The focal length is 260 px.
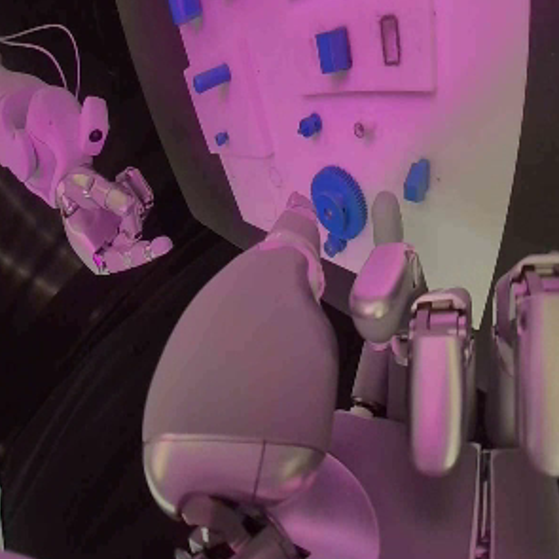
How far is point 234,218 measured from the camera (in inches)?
19.05

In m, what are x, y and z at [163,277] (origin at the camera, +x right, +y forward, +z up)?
(-0.495, 1.061, 0.003)

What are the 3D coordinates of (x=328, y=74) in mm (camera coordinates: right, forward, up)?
(30, 162, 120)

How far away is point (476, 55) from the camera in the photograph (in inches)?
3.45

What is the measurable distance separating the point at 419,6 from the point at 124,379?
3.281 feet

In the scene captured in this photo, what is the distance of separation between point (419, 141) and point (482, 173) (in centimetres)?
4.6

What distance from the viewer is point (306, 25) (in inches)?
5.96

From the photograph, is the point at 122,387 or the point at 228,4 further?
the point at 122,387

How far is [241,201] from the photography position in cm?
41.2

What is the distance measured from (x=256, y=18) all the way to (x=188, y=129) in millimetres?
288

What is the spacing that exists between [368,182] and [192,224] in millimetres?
1151

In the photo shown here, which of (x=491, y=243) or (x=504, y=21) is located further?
(x=491, y=243)

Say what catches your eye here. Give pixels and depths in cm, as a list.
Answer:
- board (453, 21): 8.7 cm

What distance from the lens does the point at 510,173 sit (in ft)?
0.343

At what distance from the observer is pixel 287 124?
0.235m

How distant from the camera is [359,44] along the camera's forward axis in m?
0.131

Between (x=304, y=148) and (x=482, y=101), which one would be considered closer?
(x=482, y=101)

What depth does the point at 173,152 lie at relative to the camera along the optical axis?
22.39 inches
